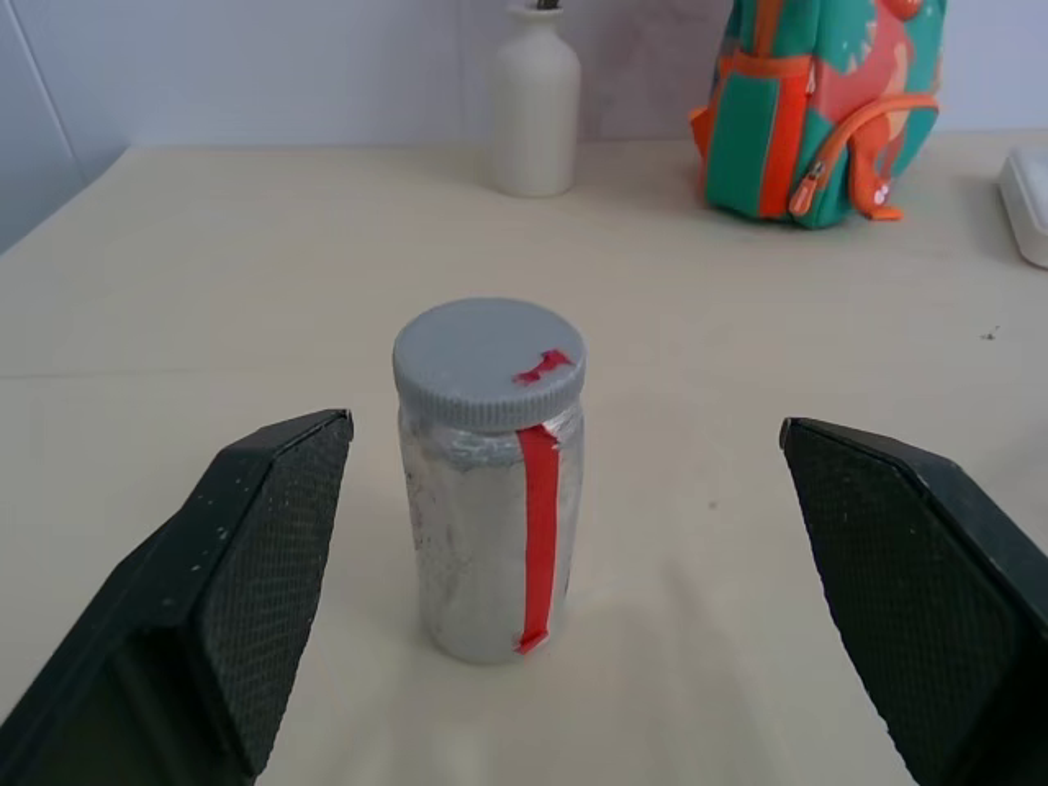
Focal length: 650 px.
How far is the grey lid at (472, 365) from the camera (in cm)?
14.6
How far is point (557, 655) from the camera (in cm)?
20.1
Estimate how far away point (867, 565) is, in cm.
7.9
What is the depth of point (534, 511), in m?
0.16
